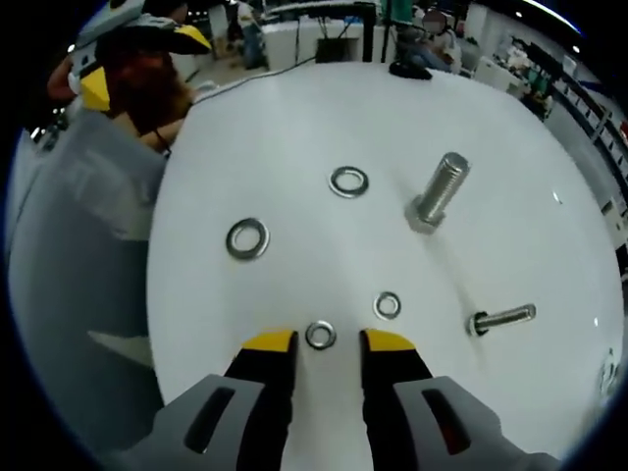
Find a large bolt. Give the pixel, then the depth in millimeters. (437, 192), 121 mm
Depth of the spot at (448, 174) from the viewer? 104 mm.
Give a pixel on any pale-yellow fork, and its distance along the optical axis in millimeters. Not in view.
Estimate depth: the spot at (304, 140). 206 mm.
